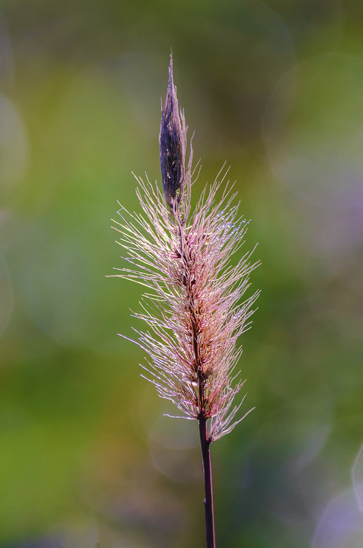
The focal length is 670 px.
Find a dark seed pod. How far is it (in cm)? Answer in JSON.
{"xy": [172, 146], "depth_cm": 11.7}
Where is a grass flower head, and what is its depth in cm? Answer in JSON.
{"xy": [190, 282], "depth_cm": 12.4}
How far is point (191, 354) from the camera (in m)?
0.125
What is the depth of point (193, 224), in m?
0.126
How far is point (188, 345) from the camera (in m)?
0.125
